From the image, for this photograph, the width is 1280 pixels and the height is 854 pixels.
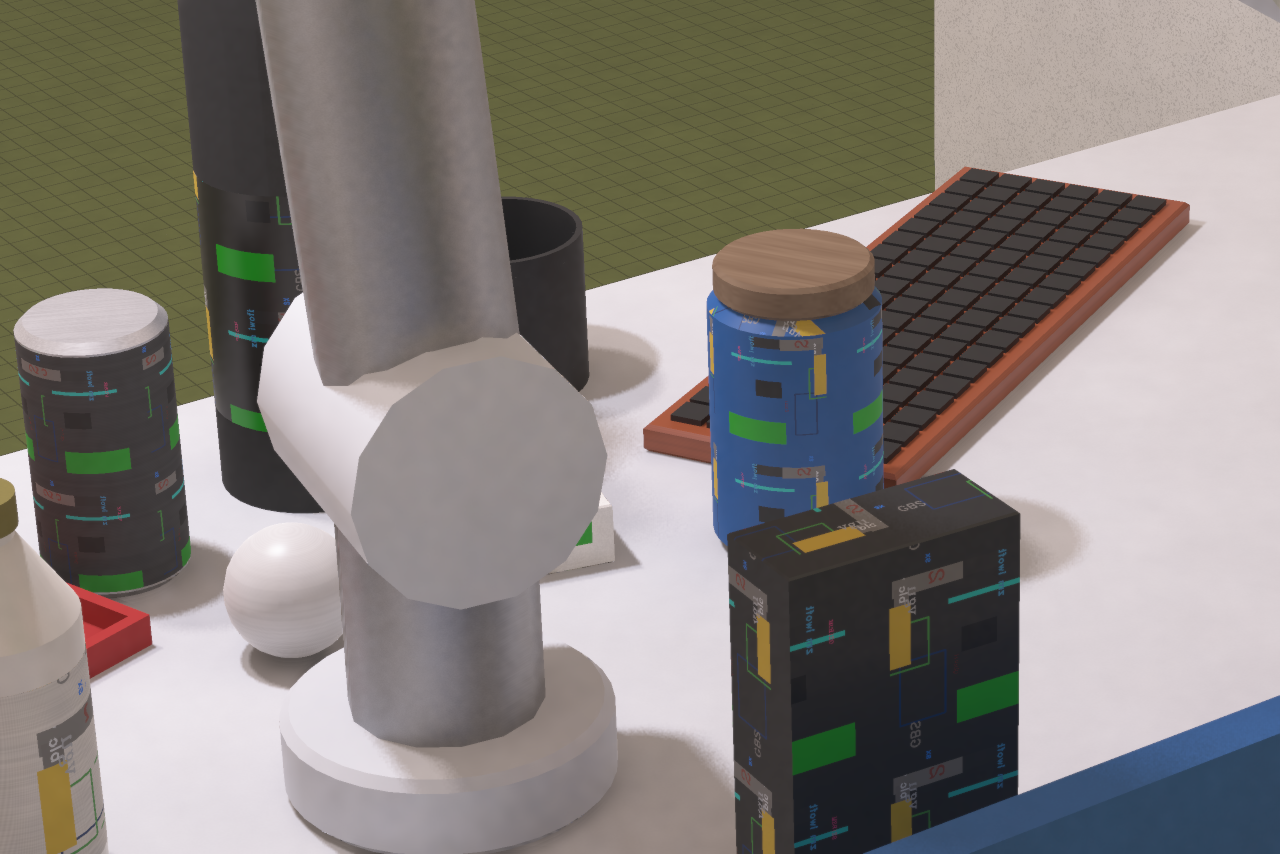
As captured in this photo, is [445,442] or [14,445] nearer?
[445,442]

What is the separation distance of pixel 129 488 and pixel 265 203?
0.14m

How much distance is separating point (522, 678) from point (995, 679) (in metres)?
0.21

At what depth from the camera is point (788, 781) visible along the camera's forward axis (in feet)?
4.29

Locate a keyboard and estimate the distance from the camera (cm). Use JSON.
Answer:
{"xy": [975, 303], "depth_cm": 185.7}

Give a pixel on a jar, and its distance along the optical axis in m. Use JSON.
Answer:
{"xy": [793, 376], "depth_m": 1.601}

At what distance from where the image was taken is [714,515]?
65.51 inches

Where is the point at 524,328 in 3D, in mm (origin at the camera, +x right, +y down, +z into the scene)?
(-55, -47, 1784)

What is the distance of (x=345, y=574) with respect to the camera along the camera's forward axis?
1.44m

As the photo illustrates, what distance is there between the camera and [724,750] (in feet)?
4.95

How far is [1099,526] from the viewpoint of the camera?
1673mm

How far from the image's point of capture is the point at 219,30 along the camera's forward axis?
1620 mm

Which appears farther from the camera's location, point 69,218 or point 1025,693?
point 69,218

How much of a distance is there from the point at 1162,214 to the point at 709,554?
417mm

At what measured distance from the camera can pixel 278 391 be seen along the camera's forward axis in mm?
1439

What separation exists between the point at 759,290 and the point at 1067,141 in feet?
4.24

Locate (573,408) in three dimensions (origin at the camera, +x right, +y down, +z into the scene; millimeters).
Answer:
(-25, -7, 1391)

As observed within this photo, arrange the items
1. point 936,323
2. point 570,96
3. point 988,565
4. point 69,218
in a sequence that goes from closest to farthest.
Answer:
1. point 988,565
2. point 936,323
3. point 69,218
4. point 570,96

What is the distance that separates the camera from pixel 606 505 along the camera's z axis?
1.65 meters
